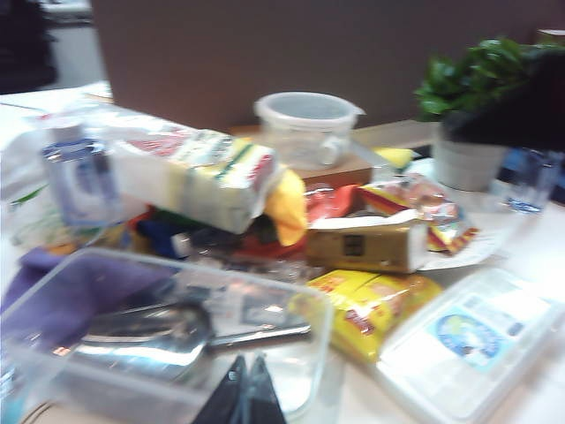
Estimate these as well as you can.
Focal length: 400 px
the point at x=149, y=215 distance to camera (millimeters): 568
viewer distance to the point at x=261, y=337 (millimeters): 376
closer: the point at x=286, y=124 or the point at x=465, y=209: point at x=286, y=124
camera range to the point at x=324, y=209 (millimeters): 567
